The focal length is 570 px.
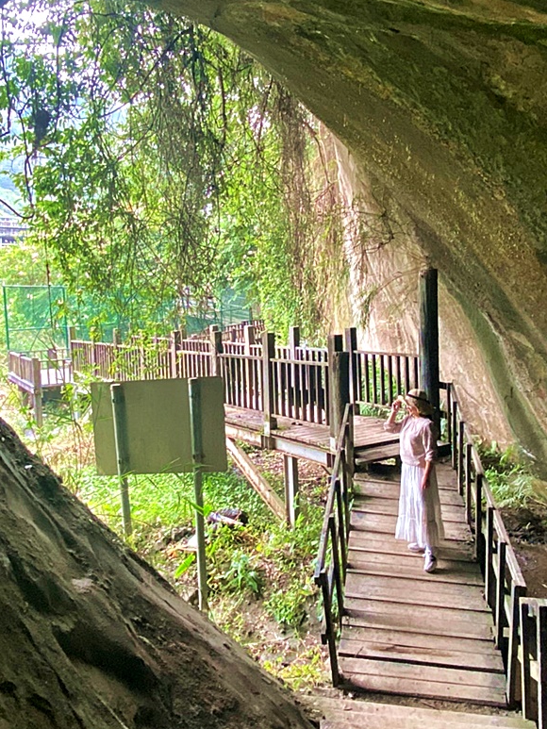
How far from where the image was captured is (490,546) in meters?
5.07

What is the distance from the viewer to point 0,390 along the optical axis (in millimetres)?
16286

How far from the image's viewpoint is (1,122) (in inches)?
163

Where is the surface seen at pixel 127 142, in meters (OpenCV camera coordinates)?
(-1.42, -2.16, 5.44)

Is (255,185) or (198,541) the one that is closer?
(198,541)

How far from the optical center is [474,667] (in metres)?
4.45

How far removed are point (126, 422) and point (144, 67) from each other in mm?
3223

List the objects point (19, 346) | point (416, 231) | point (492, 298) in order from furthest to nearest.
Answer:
point (19, 346) > point (416, 231) > point (492, 298)

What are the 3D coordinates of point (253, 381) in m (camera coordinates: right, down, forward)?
(-0.34, 0.28, 9.54)

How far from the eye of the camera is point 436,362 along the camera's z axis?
8082 mm

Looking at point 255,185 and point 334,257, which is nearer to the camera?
point 255,185

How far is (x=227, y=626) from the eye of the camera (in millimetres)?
7327

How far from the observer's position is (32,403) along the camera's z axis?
13272mm

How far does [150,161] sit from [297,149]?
7.93 ft

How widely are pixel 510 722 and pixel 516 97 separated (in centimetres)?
382

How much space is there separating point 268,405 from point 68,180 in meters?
5.15

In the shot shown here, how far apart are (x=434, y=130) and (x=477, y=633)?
4059 mm

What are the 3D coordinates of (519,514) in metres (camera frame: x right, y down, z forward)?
(3.28, 2.00, 7.70)

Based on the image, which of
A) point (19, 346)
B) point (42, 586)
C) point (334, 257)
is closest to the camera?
point (42, 586)

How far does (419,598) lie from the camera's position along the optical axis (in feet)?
17.4

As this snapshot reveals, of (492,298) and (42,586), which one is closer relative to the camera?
(42,586)

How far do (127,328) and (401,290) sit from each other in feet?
18.2

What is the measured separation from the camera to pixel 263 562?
8.46 metres
